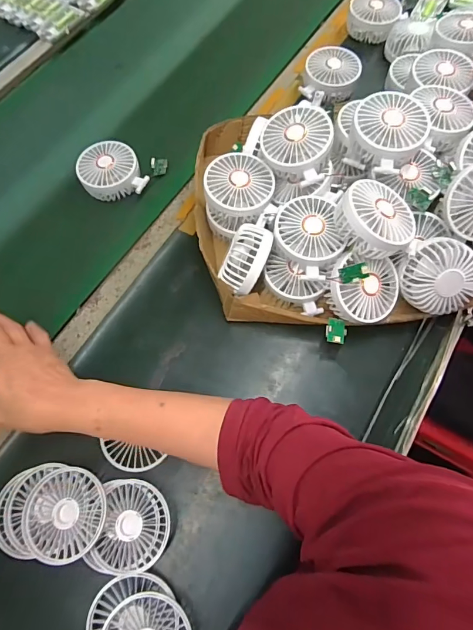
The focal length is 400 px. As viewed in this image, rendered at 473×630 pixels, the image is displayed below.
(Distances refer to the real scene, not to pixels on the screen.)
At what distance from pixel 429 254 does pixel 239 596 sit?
0.42 metres

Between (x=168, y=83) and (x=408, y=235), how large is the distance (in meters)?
0.52

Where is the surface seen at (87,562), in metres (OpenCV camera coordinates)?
(-0.151, 0.251, 0.405)

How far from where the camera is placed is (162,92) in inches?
27.24

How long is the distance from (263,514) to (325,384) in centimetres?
16.6

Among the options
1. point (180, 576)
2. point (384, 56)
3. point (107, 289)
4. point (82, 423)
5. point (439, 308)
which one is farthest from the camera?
point (384, 56)

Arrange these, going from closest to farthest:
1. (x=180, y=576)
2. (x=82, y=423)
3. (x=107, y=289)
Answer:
(x=82, y=423), (x=180, y=576), (x=107, y=289)

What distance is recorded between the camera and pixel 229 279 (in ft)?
1.58

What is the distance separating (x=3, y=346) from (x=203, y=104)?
20.34 inches

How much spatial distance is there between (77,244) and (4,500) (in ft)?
1.18

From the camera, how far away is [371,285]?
0.46 metres

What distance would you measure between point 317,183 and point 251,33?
1.415 ft

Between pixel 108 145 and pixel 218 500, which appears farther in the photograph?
pixel 108 145

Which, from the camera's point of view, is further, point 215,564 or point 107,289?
point 107,289

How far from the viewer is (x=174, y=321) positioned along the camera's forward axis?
0.52 meters

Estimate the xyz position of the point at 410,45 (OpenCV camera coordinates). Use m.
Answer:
(0.279, -0.432, 0.639)

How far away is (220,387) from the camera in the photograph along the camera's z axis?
19.83 inches

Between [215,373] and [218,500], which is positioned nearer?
[218,500]

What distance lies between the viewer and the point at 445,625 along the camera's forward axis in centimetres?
16.9

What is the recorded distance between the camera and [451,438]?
72.7 centimetres

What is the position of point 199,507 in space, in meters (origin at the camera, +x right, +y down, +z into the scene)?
(-0.041, 0.214, 0.444)

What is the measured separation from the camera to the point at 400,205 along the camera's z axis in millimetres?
456

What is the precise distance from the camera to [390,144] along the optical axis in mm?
462
